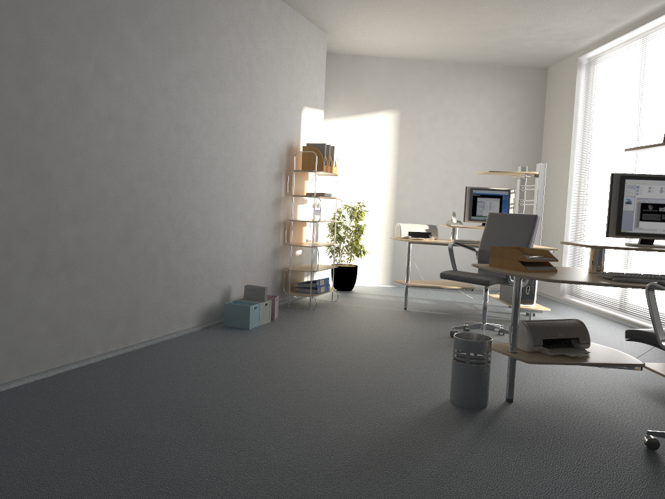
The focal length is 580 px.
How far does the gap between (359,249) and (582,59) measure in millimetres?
3497

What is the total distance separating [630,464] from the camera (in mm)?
2468

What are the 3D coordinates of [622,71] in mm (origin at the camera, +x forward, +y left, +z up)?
(6068, -3055, 1871)

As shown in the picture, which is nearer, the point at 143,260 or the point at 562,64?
the point at 143,260

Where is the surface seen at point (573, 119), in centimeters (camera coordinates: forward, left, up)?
(692, -289, 156)

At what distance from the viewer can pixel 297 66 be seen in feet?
19.6

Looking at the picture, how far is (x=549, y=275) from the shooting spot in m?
3.04

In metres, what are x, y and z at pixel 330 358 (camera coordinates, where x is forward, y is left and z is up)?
(3.95, 0.01, -0.75)

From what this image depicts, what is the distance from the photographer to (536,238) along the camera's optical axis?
5.88 m

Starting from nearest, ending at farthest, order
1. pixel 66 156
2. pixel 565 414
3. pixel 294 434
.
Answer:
1. pixel 294 434
2. pixel 565 414
3. pixel 66 156

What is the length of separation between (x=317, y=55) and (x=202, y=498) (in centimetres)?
532

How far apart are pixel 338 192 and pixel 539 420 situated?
16.4 feet

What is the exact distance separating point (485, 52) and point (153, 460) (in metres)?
6.29

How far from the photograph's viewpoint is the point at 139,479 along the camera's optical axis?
7.00 ft

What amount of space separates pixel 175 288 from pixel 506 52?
5006 millimetres

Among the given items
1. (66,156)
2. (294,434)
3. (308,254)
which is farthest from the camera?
(308,254)

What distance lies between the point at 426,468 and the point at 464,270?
18.5ft

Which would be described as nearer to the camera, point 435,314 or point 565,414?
point 565,414

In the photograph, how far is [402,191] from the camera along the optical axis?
25.0 feet

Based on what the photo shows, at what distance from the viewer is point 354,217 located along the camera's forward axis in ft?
22.9

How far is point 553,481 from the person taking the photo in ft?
7.46

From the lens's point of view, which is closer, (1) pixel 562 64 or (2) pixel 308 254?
(2) pixel 308 254

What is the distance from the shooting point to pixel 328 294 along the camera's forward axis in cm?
681
